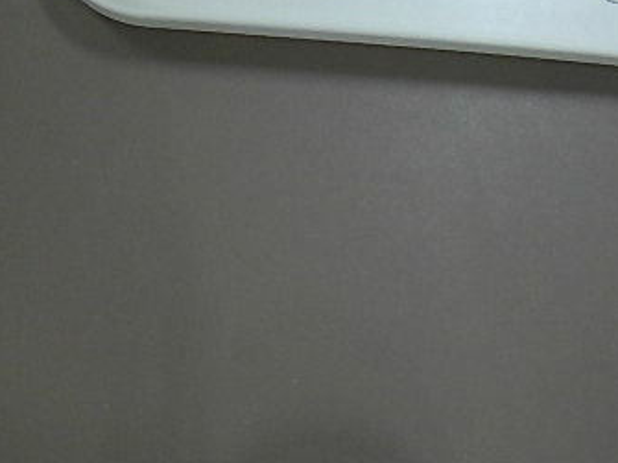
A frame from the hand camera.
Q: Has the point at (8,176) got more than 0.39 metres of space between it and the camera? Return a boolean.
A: False
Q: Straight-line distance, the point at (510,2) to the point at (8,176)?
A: 0.196 metres
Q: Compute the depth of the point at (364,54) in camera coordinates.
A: 0.327 metres
